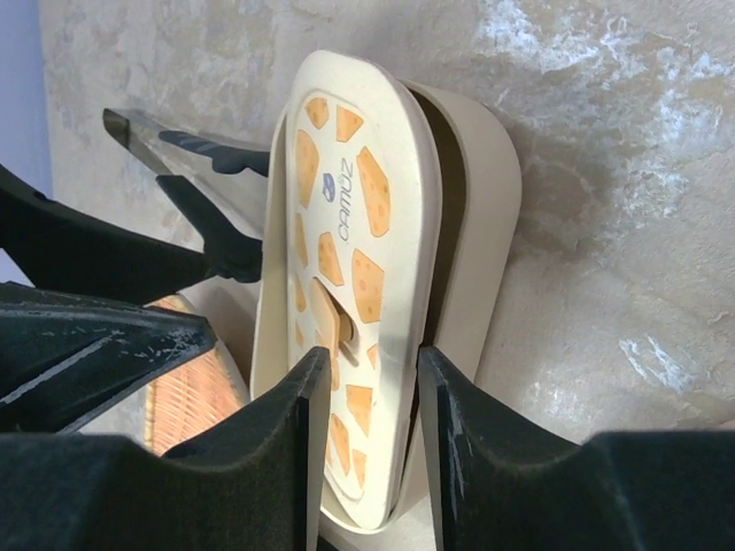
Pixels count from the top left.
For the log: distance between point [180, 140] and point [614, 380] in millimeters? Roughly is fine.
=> Roughly 266 mm
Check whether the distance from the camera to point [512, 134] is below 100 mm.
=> No
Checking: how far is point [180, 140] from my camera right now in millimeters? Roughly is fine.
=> Roughly 302 mm
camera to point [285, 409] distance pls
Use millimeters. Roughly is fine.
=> Roughly 94 mm
